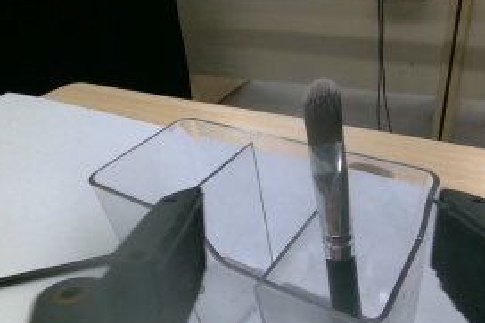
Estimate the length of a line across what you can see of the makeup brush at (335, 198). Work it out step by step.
Physical size ≈ 1.2 cm
Edge pixels: (318, 200), (348, 197)
Apparent size = sqrt((348 - 318)^2 + (200 - 197)^2) = 30 px
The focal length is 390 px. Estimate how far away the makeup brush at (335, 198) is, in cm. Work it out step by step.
Distance from the camera = focal length * physical size / apparent size = 390 * 1.2 / 30 = 15.6 cm
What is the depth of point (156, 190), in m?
0.186
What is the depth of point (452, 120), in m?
1.361
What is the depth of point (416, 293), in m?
0.157
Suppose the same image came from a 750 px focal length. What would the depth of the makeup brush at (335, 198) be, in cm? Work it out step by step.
Distance from the camera = focal length * physical size / apparent size = 750 * 1.2 / 30 = 30.0 cm
